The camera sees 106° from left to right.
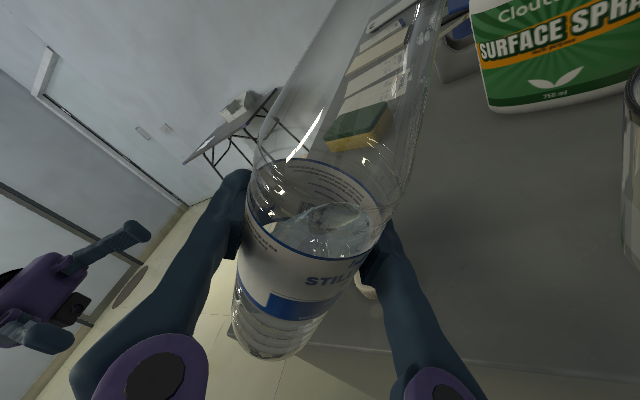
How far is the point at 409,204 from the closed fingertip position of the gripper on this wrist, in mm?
136

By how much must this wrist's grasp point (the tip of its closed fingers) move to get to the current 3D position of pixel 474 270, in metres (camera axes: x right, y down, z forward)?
(0.110, 0.041, 0.027)

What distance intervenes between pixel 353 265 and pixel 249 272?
0.046 meters

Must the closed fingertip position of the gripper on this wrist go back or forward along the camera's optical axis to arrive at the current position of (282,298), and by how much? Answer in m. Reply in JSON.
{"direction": "back", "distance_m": 0.033}

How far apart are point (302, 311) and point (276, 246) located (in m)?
0.041

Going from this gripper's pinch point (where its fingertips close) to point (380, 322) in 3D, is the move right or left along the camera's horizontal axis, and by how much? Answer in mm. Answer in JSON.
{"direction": "right", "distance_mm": 50}

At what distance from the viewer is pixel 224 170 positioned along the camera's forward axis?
295.7 cm

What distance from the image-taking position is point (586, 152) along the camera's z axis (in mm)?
174

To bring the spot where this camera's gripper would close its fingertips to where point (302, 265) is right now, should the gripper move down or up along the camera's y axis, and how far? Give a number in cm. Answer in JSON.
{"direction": "down", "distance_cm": 1.8}

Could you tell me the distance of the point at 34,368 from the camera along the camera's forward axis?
2343 millimetres

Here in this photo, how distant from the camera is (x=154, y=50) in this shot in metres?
2.055

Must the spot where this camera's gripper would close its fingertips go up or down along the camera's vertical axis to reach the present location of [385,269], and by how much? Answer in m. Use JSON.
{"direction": "down", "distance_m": 0.024}

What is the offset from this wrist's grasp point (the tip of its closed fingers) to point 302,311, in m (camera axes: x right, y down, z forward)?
(-0.001, 0.044, -0.027)

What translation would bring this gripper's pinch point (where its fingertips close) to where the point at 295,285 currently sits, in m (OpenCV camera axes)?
(-0.003, 0.028, -0.040)

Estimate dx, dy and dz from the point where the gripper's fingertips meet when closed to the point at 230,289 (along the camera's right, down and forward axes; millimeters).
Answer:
(-630, 631, 1592)

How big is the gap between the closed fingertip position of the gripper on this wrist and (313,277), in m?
0.050

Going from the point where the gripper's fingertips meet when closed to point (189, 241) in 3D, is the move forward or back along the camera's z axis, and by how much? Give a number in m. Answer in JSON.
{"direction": "back", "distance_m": 0.055}

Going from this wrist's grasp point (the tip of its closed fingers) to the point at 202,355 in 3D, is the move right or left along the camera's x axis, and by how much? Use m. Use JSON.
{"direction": "left", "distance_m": 0.018}

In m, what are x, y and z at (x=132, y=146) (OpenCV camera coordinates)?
(-2.422, -0.691, 3.139)

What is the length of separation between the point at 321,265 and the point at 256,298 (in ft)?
0.143
